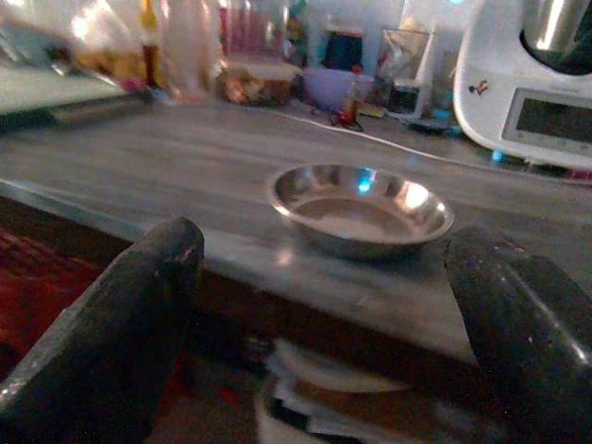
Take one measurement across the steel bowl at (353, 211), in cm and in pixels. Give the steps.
Real span ≈ 12.0 cm
Edges: (270, 204), (453, 220)
Apparent span = √((453 − 270)² + (220 − 204)²) = 184 px
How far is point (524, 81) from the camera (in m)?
0.489
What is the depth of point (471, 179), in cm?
42.6
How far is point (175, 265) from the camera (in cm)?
7.7
